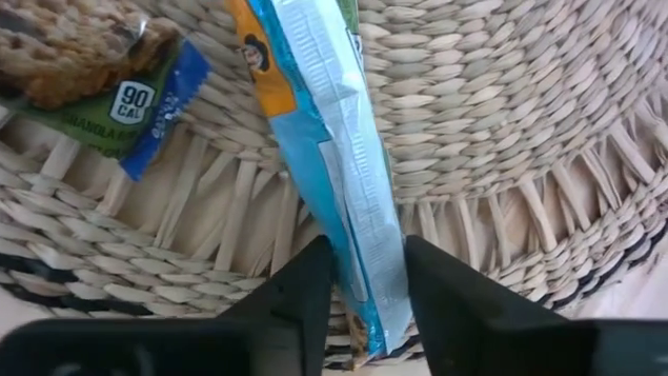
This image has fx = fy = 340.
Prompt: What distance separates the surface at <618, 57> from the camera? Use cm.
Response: about 12.7 cm

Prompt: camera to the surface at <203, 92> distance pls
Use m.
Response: about 0.094 m

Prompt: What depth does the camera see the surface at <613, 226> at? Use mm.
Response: about 142 mm

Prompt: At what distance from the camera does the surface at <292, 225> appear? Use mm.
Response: about 106 mm

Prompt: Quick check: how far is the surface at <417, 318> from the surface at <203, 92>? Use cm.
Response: about 8.5 cm

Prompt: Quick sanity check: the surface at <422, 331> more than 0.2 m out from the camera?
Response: nope

